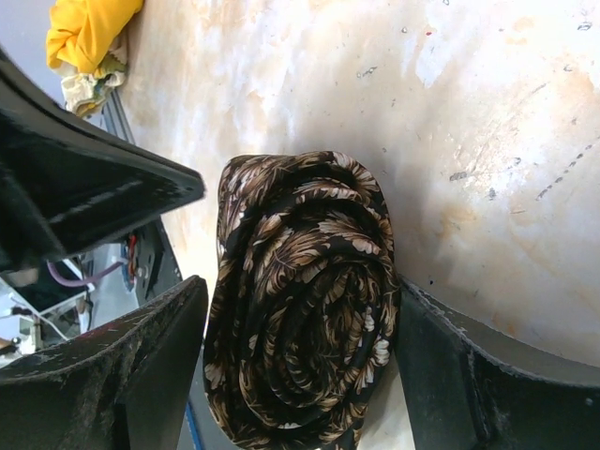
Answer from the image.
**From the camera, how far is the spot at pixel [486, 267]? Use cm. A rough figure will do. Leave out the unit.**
12

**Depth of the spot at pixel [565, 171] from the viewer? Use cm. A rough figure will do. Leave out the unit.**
10

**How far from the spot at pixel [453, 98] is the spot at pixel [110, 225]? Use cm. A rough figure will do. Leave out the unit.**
18

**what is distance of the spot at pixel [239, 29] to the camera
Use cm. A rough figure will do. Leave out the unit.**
26

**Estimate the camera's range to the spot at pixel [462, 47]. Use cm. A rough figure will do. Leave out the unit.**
13

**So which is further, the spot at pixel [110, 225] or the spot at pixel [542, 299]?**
spot at pixel [110, 225]

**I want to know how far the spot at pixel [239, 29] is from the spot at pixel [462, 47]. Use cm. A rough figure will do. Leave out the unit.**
17

